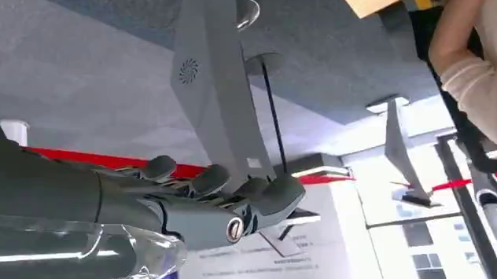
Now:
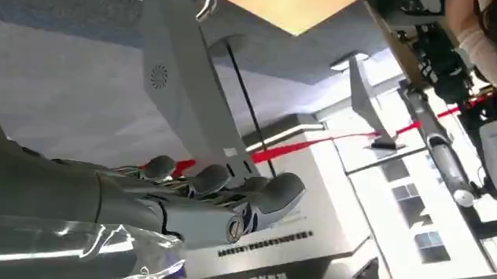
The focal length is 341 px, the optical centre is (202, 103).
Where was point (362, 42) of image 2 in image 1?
[405, 86]
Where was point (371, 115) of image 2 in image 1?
[405, 165]
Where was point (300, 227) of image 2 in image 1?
[309, 276]
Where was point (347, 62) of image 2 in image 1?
[386, 104]
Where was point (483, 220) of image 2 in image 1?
out of view
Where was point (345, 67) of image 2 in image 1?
[382, 110]
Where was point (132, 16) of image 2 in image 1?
[170, 14]
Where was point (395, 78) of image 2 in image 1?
[434, 133]
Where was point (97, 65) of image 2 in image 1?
[127, 62]
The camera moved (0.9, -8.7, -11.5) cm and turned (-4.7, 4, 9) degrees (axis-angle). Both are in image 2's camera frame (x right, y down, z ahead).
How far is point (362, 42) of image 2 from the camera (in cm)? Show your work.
In image 1: (405, 86)
Lens distortion: small
Corrected for the turn = (405, 86) rotated by (4.7, -4, -9) degrees = (369, 30)
Parallax in y = 30 - 42 = -12 px
Pixels from centre = 30 - 103 = -73 px
Depth = (focal length * move down - pixels from centre * move ahead) / parallax = (341 * (-8.7) - (-73) * (-11.5)) / (-12) = (-2966.7 - 839.5) / (-12) = -3806.2 / (-12) = 317.2 cm
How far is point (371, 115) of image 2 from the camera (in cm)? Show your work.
In image 1: (405, 165)
Lens distortion: small
Corrected for the turn = (405, 165) rotated by (4.7, -4, -9) degrees = (377, 106)
Parallax in y = 106 - 115 = -9 px, too small to triangulate
Estimated depth ~ 324.8 cm
